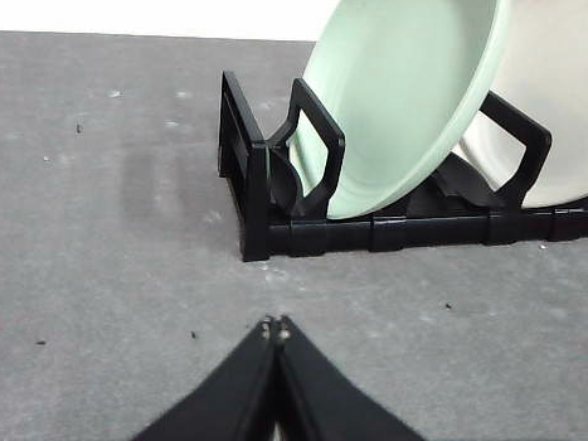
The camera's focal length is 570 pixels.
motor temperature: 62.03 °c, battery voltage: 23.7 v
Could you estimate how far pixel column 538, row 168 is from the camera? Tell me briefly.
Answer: Around 35.7 cm.
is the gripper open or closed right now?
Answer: it looks closed, with its two fingertips right next to each other.
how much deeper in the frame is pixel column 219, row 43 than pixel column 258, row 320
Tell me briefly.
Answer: About 39.3 cm further away.
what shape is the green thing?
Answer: round and shallow
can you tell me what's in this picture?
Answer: a pale green plate and a cream-white plate are standing in a black rack on a grey surface, with the tips of a dark gripper at the bottom edge.
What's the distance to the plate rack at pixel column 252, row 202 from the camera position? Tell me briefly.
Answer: Around 33.4 cm.
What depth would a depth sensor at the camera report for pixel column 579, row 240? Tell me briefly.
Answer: Depth: 40.6 cm.
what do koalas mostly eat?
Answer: koalas mostly eat eucalyptus leaves.
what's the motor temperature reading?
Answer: the motor temperature is 62.03 °c.
